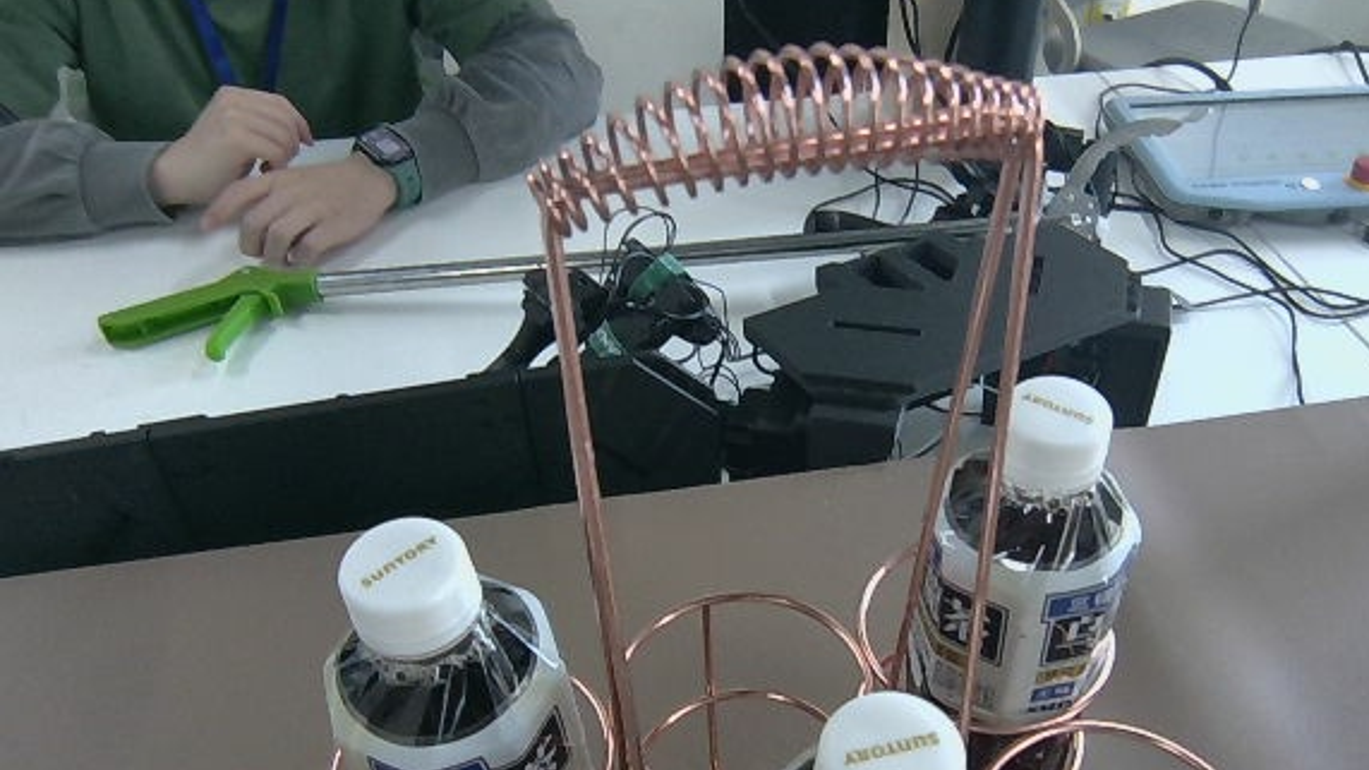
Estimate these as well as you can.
A grasp on the white cap at 413,596 requires a jaw opening of about 31 mm.
